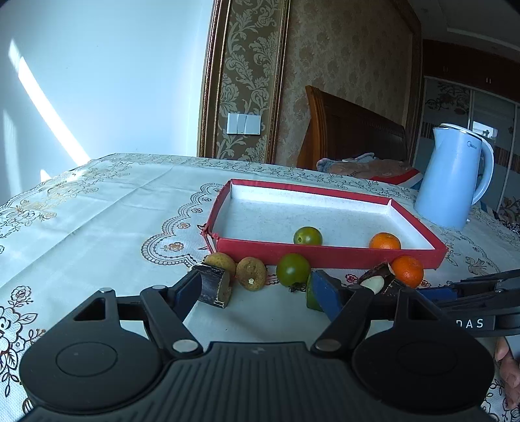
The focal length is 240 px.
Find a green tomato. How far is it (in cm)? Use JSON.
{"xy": [305, 235], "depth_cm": 27.5}
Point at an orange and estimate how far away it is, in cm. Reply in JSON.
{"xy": [409, 270], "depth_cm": 22.8}
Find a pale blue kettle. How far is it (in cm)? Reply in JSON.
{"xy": [447, 195], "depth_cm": 41.9}
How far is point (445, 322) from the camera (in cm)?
5.6
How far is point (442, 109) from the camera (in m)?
2.53
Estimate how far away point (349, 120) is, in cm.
145.5
